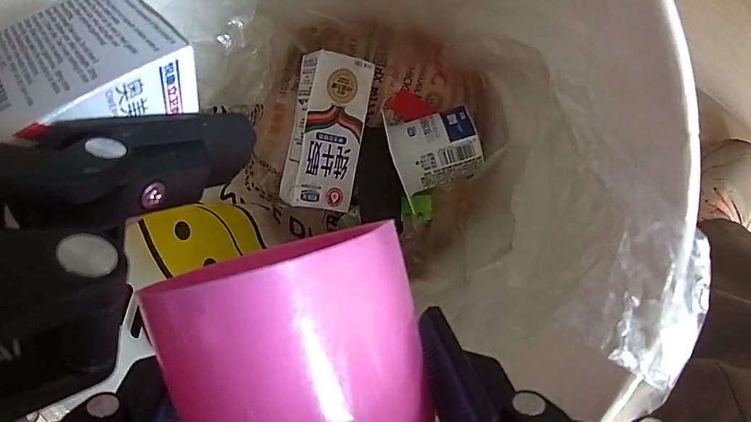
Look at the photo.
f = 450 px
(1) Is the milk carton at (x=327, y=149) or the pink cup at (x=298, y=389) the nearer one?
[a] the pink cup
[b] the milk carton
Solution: [a] the pink cup
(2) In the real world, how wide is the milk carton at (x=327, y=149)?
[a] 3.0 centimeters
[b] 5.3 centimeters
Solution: [b] 5.3 centimeters
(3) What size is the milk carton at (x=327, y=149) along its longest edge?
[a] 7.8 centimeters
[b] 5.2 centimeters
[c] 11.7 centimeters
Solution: [c] 11.7 centimeters
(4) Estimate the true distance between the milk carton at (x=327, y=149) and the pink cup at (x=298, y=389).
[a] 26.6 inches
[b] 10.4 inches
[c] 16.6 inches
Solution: [b] 10.4 inches
